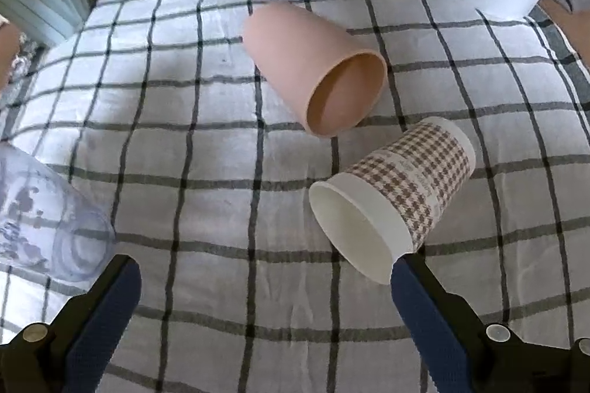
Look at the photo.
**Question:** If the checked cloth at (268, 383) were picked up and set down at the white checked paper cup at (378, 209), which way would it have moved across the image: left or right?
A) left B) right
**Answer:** B)

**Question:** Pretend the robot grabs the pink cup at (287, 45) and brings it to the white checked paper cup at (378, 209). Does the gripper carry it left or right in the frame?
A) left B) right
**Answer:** B)

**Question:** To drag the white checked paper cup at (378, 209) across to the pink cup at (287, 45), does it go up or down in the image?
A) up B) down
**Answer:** A)

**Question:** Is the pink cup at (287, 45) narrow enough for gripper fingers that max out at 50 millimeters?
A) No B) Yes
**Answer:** A)

